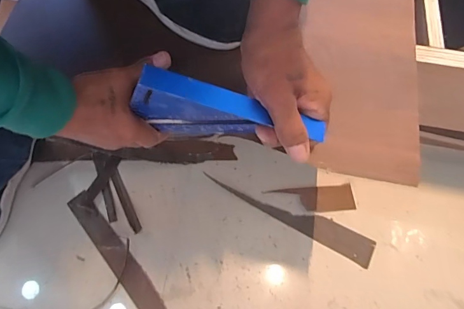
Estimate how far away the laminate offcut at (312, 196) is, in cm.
72.6
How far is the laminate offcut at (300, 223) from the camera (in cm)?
72.2
